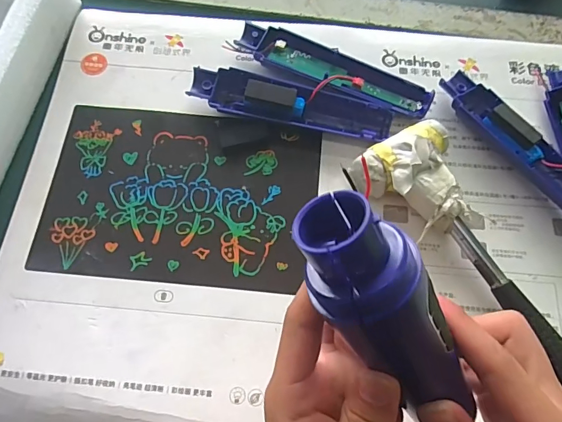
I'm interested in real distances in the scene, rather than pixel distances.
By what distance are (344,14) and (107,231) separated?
0.974 ft

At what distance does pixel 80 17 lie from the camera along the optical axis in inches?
15.57

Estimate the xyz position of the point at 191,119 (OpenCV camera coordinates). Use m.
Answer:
(-0.076, -0.079, 0.358)

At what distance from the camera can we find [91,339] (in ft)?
0.958

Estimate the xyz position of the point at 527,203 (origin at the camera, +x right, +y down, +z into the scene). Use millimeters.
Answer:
(196, -6, 333)

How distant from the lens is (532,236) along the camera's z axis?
32.4 cm

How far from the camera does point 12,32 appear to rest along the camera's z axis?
0.330 metres

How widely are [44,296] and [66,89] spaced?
0.183 meters

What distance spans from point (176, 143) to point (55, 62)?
138 mm

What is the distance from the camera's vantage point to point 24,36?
33.3 cm

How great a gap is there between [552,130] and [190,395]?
35.5 cm

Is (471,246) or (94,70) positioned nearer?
(471,246)

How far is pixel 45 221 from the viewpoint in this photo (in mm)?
324

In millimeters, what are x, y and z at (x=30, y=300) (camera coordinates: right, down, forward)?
(-182, 65, 303)

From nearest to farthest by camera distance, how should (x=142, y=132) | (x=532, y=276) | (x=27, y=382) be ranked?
(x=27, y=382), (x=532, y=276), (x=142, y=132)

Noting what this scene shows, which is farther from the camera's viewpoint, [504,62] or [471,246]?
[504,62]

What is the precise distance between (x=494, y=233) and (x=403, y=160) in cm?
9.5

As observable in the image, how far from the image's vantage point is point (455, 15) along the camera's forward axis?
0.409 metres

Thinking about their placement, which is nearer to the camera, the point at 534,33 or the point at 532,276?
the point at 532,276

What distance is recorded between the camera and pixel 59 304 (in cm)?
30.2

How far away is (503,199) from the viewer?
33.6cm

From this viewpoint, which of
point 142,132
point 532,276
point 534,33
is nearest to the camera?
point 532,276

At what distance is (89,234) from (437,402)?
0.265m
